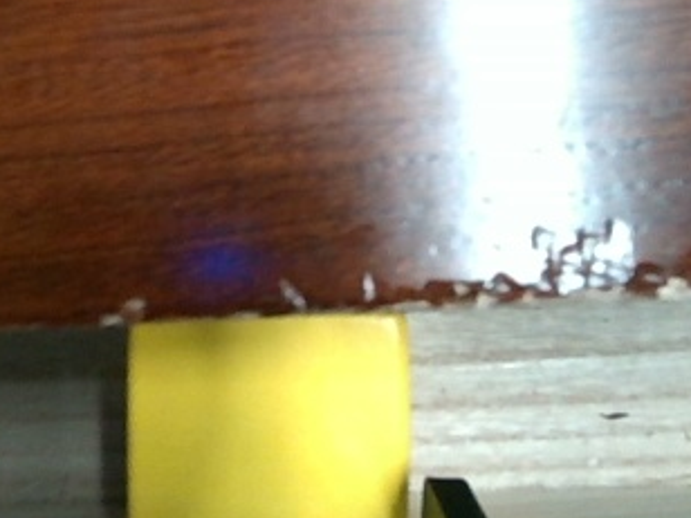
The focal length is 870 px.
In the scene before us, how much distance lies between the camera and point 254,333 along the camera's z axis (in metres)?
0.16

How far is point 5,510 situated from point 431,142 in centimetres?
14.3

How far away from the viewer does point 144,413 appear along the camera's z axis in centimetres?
15.6

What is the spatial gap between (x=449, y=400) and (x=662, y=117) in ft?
0.34

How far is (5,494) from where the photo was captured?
19.9cm

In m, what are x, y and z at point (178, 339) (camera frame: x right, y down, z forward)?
(-0.030, 0.015, 0.156)

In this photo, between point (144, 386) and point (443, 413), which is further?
point (443, 413)

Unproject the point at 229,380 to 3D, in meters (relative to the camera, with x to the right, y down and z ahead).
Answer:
(-0.021, 0.022, 0.157)

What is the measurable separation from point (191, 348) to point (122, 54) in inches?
2.47

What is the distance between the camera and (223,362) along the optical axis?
0.514ft

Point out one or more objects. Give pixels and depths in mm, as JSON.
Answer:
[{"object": "block", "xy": [268, 449], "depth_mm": 158}]

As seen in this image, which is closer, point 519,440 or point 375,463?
point 375,463

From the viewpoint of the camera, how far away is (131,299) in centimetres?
11.2

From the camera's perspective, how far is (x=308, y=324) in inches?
6.23

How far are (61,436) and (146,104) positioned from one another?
11.5 centimetres

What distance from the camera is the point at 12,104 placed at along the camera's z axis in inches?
4.32

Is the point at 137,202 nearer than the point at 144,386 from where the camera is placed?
Yes

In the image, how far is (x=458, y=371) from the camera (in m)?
0.21
